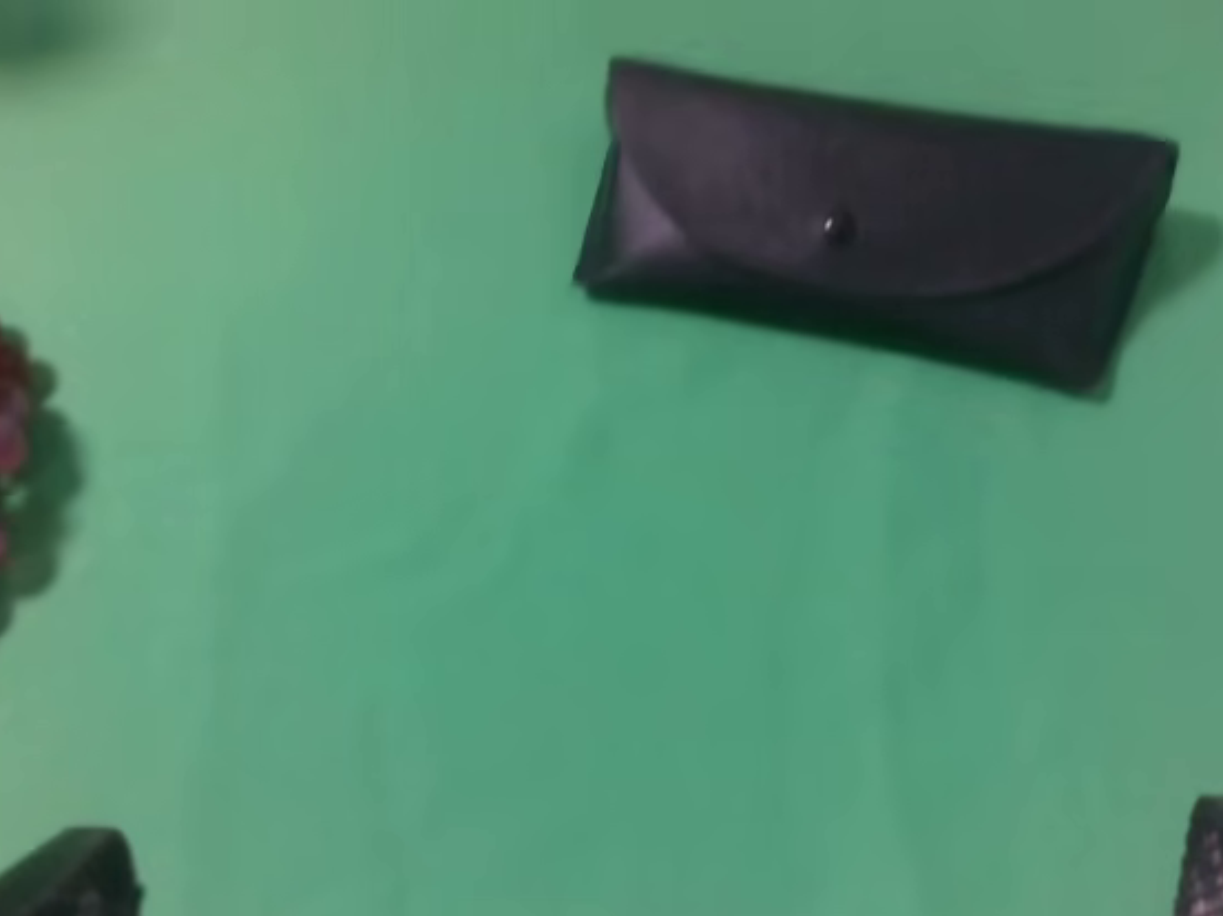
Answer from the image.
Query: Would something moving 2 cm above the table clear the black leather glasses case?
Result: no
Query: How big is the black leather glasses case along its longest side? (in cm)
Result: 16.0 cm
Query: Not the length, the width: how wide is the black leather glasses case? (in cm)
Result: 6.7 cm
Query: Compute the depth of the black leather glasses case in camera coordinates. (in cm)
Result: 37.7 cm
